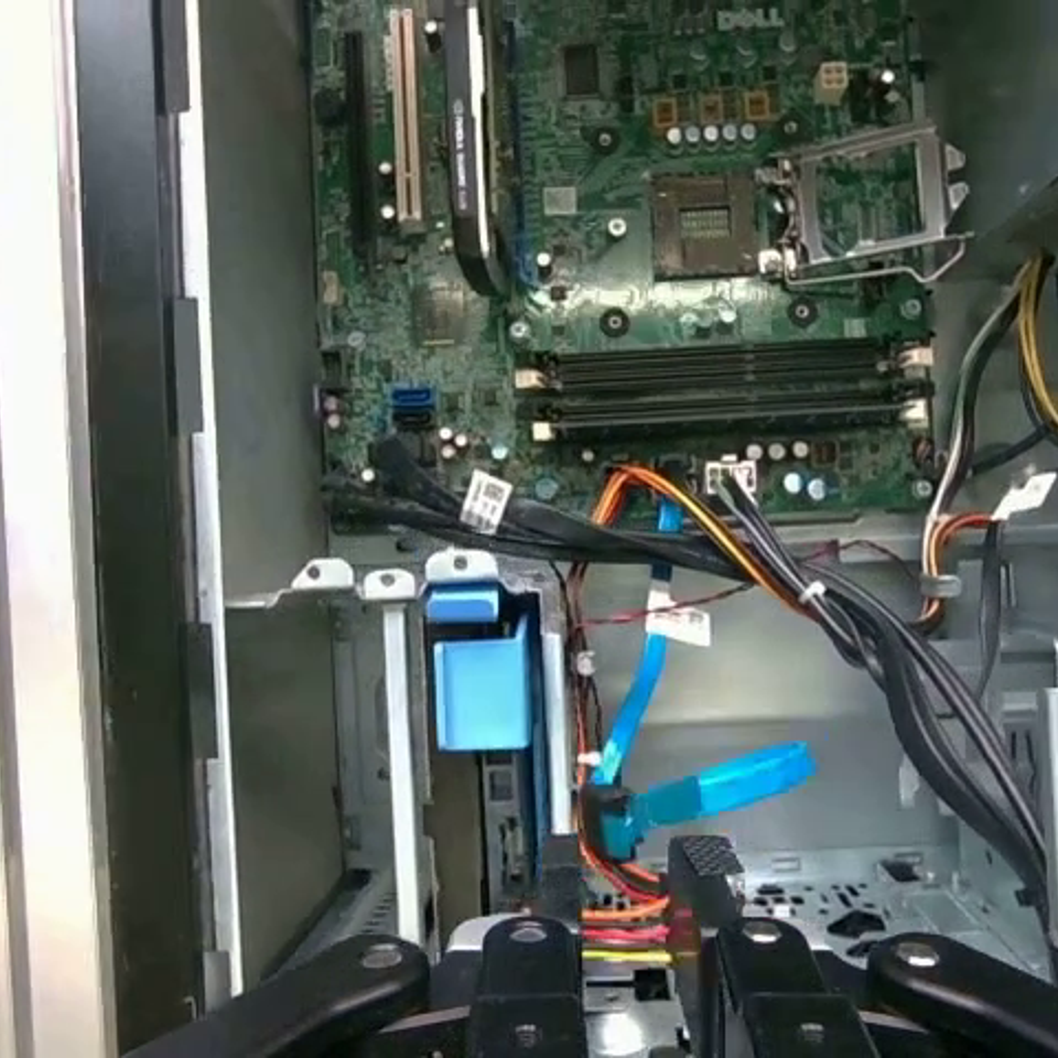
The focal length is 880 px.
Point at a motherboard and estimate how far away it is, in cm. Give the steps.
Location: (609, 219)
Endpoints: (320, 258), (911, 258)
Size in the image = 911 − 320 = 591 px
Real size ≈ 23.4 cm
Distance = focal length × real size ÷ size in the image = 880 × 23.4 ÷ 591 = 34.8 cm
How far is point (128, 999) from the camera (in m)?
0.195
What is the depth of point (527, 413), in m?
0.339
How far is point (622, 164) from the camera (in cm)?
35.3
